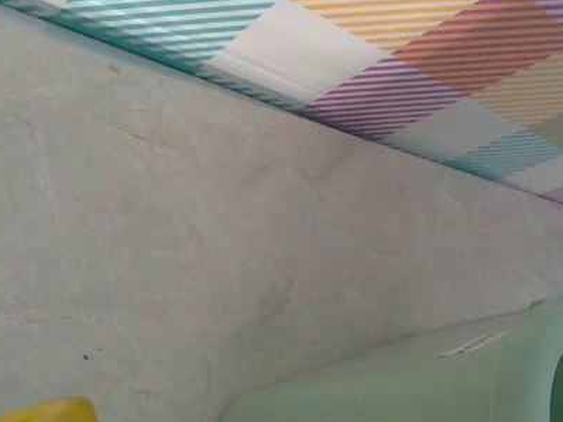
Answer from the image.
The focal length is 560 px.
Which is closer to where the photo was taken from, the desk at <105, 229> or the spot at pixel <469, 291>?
The desk at <105, 229>.
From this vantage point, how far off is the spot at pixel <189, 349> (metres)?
0.300 m.
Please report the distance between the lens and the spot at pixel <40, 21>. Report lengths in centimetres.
30.4 cm.
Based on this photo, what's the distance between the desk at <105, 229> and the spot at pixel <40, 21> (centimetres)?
11.6 cm.
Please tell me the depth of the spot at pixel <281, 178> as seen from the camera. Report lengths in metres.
0.372 m.
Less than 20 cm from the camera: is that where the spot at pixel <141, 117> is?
No.
